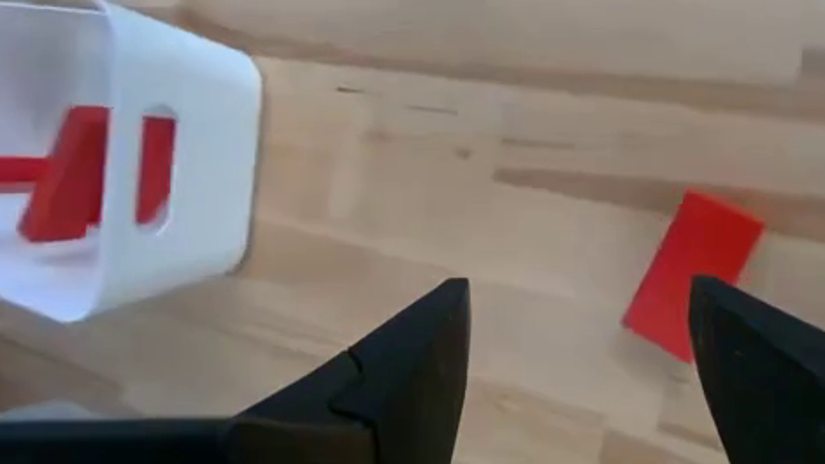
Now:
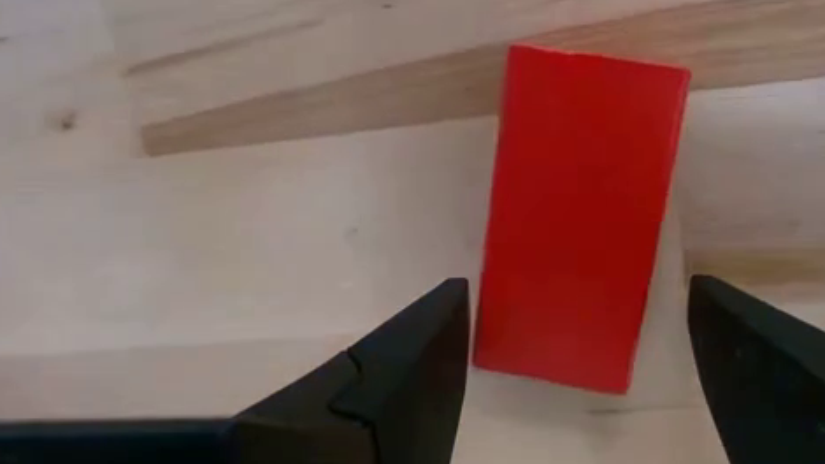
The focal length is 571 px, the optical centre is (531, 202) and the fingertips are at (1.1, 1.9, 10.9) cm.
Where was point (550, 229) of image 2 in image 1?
[682, 273]
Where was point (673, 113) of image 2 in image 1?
[751, 240]
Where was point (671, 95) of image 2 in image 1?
[752, 233]
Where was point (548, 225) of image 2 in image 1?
[682, 271]
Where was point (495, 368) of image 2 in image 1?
[633, 328]
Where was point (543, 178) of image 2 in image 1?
[685, 250]
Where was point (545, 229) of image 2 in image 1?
[680, 272]
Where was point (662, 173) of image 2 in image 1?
[739, 262]
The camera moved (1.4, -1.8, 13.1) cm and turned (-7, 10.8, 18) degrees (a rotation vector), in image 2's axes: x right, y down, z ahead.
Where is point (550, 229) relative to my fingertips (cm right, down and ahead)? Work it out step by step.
Match in image 1: (682, 273)
Lens distortion: small
Without the rotation = (682, 273) rotated by (7, -10.8, -18) degrees = (575, 171)
Shift in y = 171 − 229 = -58 px
Pixels from centre = 171 − 202 = -31 px
Depth = (focal length × move down − pixels from centre × move ahead) ÷ shift = (571 × (-1.8) − (-31) × 13.1) ÷ (-58) = (-1027.8 − (-406.1)) ÷ (-58) = -621.7 ÷ (-58) = 10.7 cm
Right of the camera = (x − centre x) × depth ÷ focal length = (550 − 531) × 10.7 ÷ 571 = 0.4 cm
Down from the camera = (y − centre y) × depth ÷ focal length = (229 − 202) × 10.7 ÷ 571 = 0.5 cm
From the fingertips = (right, down, depth) − fingertips = (0.4, 0.5, 10.7) − (1.1, 1.9, 10.9) = (-0.7, -1.4, -0.2) cm
Between the fingers? maybe
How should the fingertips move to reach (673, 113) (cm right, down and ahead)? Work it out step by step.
Match in image 1: (751, 240)
Lens distortion: small
Without the rotation = (751, 240) rotated by (7, -10.8, -18) degrees = (627, 121)
Shift in x = 627 − 673 = -46 px
Pixels from centre = 627 − 531 = 96 px
Depth = (focal length × move right − pixels from centre × move ahead) ÷ shift = (571 × 1.4 − 96 × 13.1) ÷ (-46) = (799.4 − 1257.6) ÷ (-46) = -458.2 ÷ (-46) = 10.0 cm
Right of the camera = (x − centre x) × depth ÷ focal length = (673 − 531) × 10.0 ÷ 571 = 2.5 cm
Down from the camera = (y − centre y) × depth ÷ focal length = (113 − 202) × 10.0 ÷ 571 = -1.6 cm
From the fingertips = (right, down, depth) − fingertips = (2.5, -1.6, 10.0) − (1.1, 1.9, 10.9) = (1.4, -3.5, -0.9) cm
Between the fingers? no
